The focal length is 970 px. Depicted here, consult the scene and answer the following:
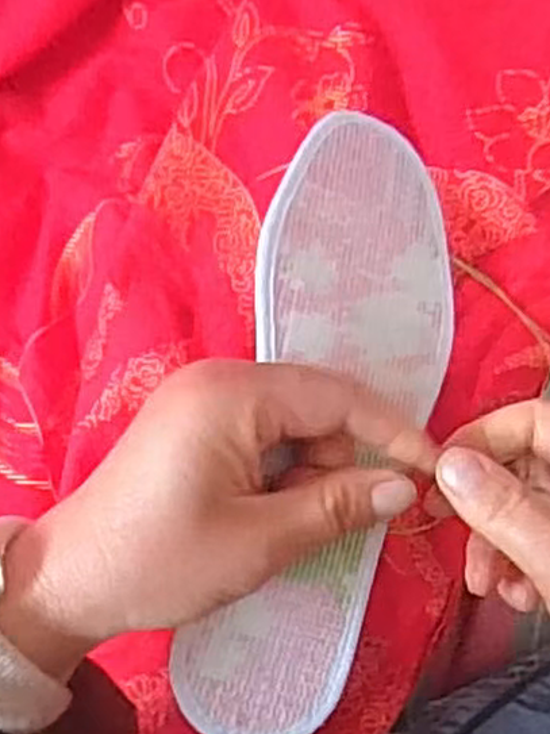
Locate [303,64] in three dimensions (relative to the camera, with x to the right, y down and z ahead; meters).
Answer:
(0.015, -0.143, 0.486)

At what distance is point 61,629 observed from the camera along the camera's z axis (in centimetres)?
29.1

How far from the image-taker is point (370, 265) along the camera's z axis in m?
0.383

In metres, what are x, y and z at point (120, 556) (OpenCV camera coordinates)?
(-0.046, 0.057, 0.290)

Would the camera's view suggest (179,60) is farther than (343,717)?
Yes

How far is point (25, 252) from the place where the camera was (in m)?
0.523

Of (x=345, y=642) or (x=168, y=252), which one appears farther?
(x=168, y=252)

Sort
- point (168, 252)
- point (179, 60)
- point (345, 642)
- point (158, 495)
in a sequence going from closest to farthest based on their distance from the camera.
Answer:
1. point (158, 495)
2. point (345, 642)
3. point (168, 252)
4. point (179, 60)

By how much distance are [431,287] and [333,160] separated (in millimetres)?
63

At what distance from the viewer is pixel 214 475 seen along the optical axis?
0.969 ft

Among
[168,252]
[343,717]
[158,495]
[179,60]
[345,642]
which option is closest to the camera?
[158,495]

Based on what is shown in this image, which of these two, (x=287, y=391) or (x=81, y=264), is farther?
(x=81, y=264)

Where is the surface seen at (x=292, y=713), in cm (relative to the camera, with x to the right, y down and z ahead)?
(0.6, 12.3, 33.5)

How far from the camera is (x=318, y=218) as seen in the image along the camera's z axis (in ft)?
1.243

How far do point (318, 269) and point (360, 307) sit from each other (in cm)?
2.1

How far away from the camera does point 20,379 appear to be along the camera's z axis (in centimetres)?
50.3

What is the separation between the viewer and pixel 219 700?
330 mm

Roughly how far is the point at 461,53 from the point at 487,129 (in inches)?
1.48

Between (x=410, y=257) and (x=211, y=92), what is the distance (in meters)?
0.159

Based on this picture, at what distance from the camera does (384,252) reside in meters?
0.387

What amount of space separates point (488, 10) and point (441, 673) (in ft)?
1.153

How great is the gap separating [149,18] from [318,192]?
0.695 ft

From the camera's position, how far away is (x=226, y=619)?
330 millimetres
